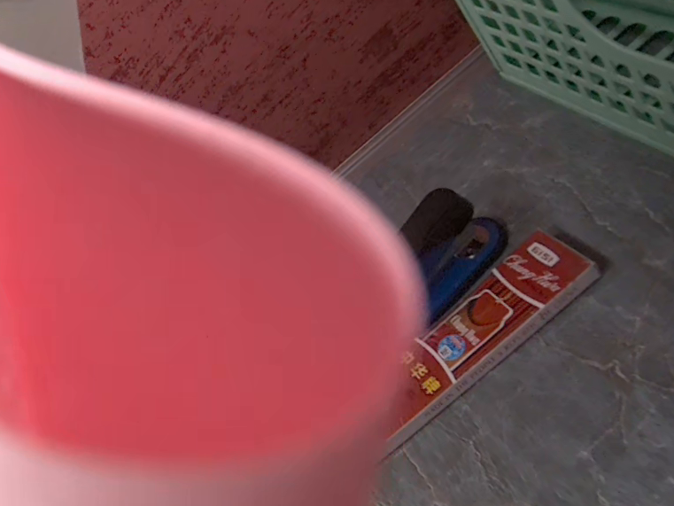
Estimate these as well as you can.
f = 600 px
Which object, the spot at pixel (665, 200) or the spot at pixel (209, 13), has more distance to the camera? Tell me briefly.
The spot at pixel (209, 13) is farther.
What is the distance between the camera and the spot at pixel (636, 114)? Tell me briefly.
48.2 centimetres, roughly.
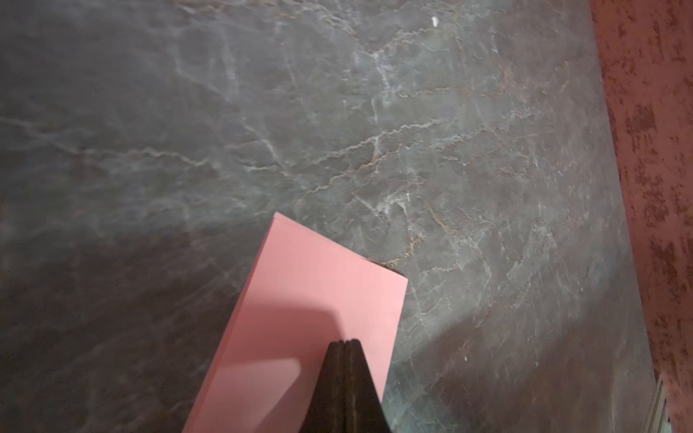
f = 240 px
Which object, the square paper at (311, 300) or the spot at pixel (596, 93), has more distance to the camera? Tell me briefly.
The spot at pixel (596, 93) is farther.
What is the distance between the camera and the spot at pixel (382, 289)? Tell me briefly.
11.5 centimetres, roughly.
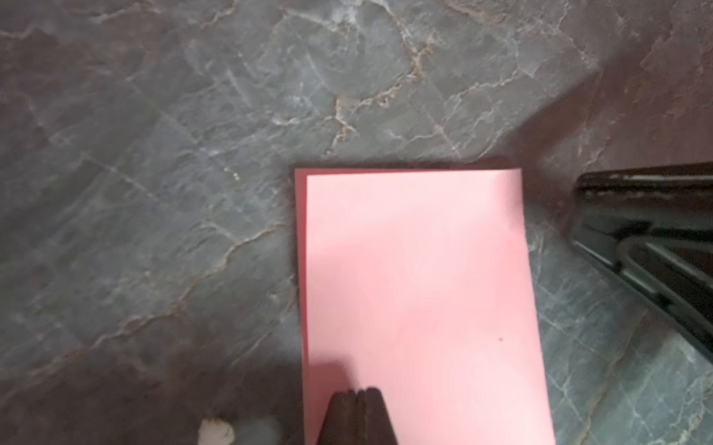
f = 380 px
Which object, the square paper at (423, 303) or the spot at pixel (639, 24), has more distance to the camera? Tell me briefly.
The spot at pixel (639, 24) is farther.
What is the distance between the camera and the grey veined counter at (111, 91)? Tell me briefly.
9.1 centimetres, roughly.
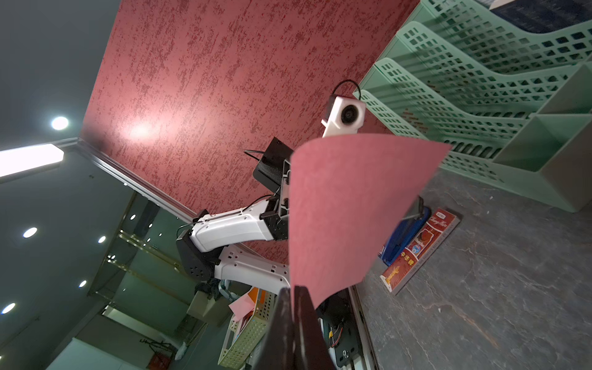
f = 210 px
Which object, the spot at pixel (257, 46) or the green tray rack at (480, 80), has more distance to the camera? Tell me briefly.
The spot at pixel (257, 46) is farther.
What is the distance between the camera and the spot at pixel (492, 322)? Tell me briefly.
28.8 centimetres, roughly.
